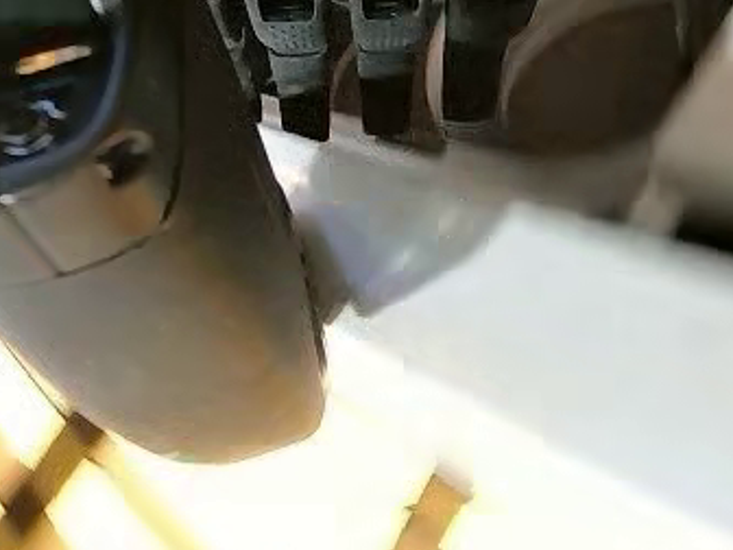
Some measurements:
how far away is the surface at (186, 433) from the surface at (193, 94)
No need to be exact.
44 mm
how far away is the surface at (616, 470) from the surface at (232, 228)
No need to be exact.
54 mm
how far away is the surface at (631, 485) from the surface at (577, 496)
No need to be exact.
12 mm
